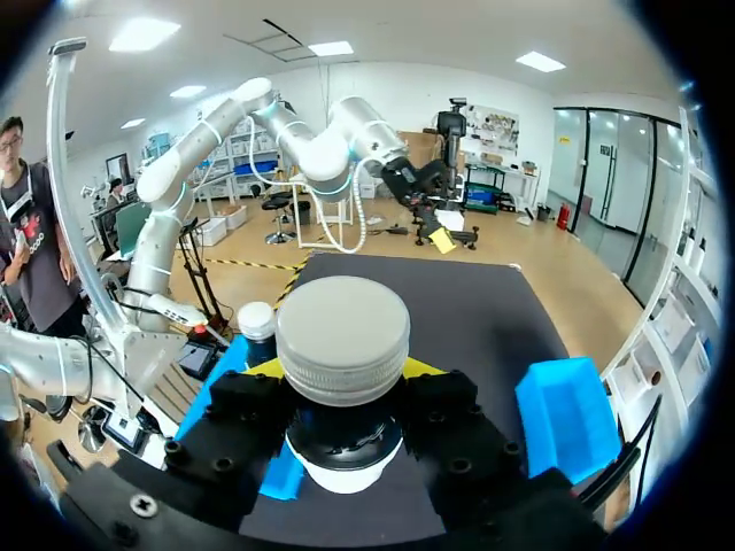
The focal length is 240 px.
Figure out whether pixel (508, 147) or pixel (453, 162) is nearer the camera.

pixel (453, 162)

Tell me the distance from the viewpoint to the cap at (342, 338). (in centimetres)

6.9 cm

